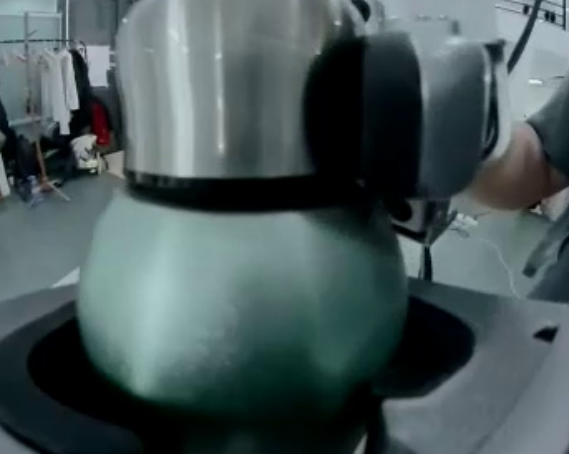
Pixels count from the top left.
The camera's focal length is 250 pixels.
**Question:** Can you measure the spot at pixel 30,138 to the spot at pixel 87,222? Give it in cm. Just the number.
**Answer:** 144.2

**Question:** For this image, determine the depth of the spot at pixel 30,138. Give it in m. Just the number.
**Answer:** 1.779

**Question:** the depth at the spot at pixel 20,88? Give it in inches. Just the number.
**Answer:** 54.8

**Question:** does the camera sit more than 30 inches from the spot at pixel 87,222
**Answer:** yes

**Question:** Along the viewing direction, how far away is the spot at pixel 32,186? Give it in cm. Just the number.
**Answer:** 165.6

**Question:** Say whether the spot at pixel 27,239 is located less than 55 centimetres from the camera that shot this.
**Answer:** no

